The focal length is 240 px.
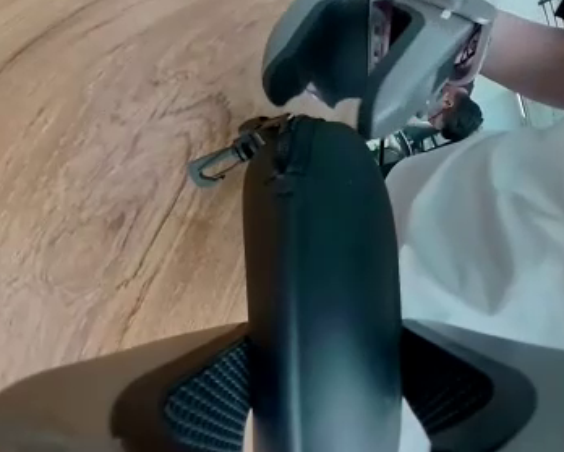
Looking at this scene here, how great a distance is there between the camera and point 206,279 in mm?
156

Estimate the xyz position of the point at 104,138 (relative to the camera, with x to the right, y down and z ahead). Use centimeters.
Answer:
(-10.9, -4.9, 12.9)

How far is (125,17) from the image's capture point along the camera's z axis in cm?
13.9

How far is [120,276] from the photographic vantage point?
4.99 inches

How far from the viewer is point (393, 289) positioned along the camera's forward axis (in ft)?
0.260

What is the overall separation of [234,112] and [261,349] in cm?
17.6

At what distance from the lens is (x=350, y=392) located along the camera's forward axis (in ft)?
0.216

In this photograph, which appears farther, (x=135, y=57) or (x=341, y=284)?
(x=135, y=57)

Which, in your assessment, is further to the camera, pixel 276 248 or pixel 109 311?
pixel 109 311

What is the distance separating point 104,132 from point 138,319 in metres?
0.111

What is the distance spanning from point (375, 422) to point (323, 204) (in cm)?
7.4

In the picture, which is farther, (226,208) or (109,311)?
(226,208)

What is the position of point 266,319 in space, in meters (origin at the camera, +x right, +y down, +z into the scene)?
(-0.005, 0.030, 0.078)

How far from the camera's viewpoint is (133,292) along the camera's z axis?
0.425 ft

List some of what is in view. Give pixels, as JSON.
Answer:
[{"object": "small metal clip", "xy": [219, 162]}, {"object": "table", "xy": [5, 102]}]

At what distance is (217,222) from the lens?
0.547 feet

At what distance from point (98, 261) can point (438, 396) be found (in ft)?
0.530

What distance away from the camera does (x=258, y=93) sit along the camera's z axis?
0.210m
